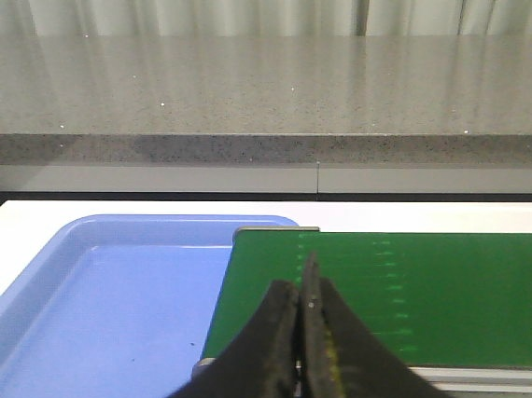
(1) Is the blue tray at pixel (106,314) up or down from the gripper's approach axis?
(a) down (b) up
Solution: (a) down
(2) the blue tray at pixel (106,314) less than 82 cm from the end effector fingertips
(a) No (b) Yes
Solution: (b) Yes
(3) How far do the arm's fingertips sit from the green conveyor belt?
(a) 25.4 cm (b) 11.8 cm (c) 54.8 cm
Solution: (a) 25.4 cm
